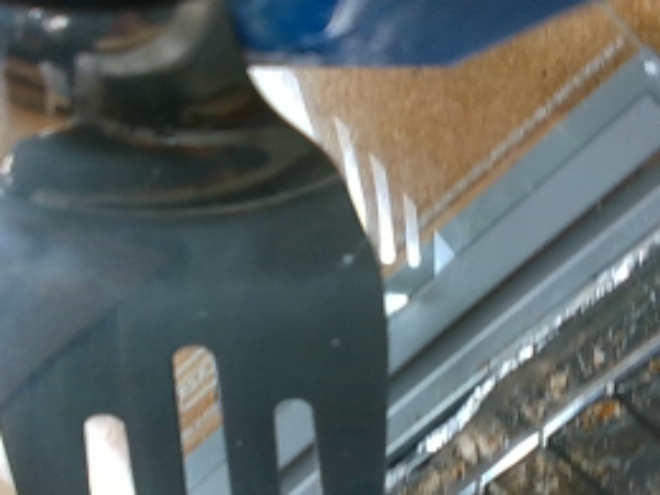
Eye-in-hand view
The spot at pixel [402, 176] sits 0.281 m from the camera.
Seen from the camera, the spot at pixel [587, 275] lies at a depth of 0.204 m.
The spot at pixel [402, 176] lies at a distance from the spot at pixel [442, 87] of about 0.034 m.
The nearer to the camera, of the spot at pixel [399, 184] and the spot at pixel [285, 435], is the spot at pixel [285, 435].
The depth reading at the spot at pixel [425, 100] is 0.274 m.
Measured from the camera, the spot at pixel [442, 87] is 0.272 m away.
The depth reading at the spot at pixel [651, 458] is 0.242 m.
